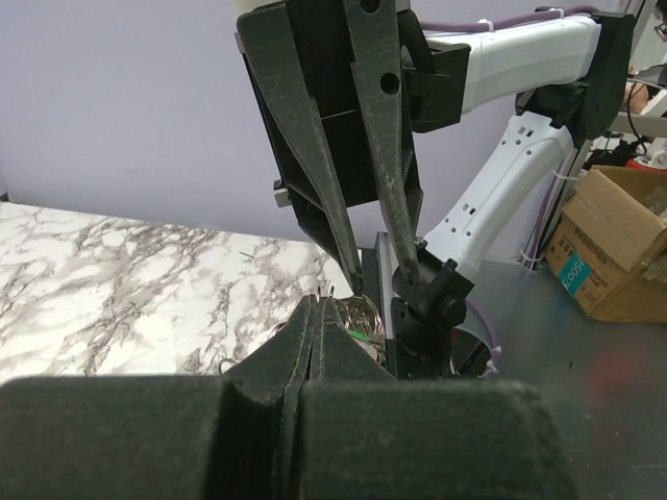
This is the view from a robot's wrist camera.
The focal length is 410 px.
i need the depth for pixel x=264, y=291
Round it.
63 centimetres
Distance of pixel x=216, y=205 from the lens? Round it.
80 centimetres
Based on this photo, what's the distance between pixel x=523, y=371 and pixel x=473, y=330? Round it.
9 centimetres
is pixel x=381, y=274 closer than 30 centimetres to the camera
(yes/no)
no
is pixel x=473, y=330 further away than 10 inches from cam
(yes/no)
yes
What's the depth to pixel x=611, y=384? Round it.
55 centimetres
